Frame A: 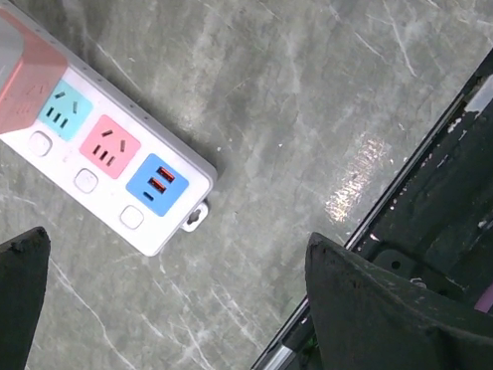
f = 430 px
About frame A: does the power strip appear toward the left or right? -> left
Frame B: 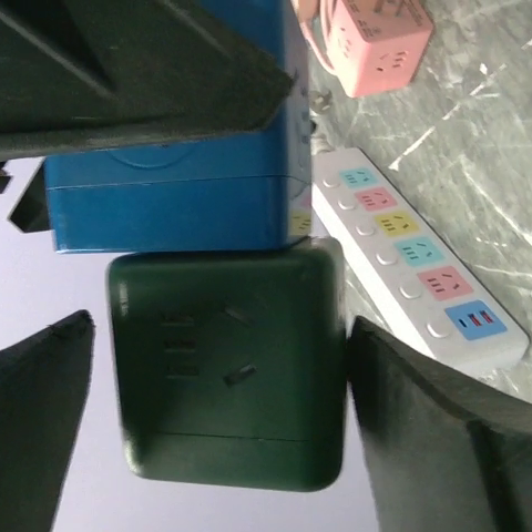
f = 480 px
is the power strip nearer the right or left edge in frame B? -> right
